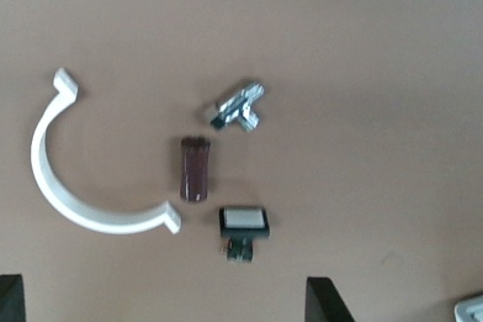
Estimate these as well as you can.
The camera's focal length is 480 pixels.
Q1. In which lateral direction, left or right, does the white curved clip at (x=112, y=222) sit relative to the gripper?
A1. Left, that's it.

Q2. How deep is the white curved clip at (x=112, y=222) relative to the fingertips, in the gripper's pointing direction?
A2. Close to 33.1 cm.

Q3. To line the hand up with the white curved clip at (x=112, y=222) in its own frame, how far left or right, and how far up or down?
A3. Move 7.6 cm to the left and 7.2 cm down.

